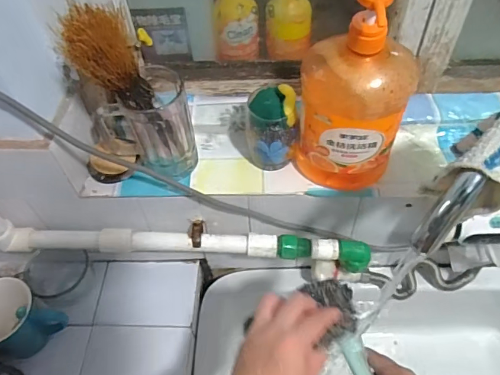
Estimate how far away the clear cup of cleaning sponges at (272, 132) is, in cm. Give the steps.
Opposite edges: (271, 85), (271, 171)
Physical size ≈ 11.0 cm
Size in pixels = 171 - 85 = 86 px
Focal length ≈ 430 px
Depth = focal length * physical size / size in pixels = 430 * 11.0 / 86 = 55.0 cm
